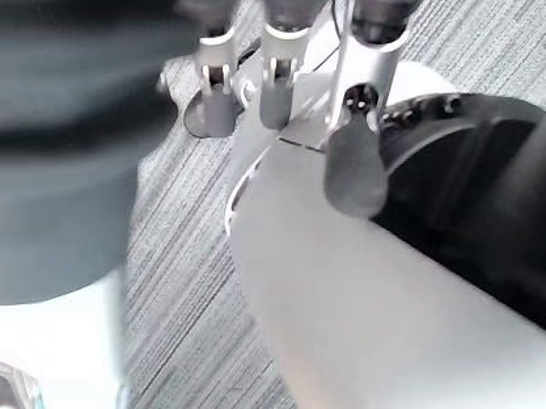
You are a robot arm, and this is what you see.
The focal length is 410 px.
depth at the spot at pixel (x=83, y=333) (centimetres): 8
range to the spot at pixel (x=165, y=133) (centimetres): 7
measured depth of the spot at pixel (x=504, y=405) (centimetres): 8
farther from viewpoint the spot at pixel (x=266, y=50) vs the spot at pixel (x=405, y=315): spot at pixel (x=266, y=50)
the spot at pixel (x=291, y=332) depth from viewpoint (centimetres): 13
the spot at pixel (x=262, y=282) depth value (centimetres): 15
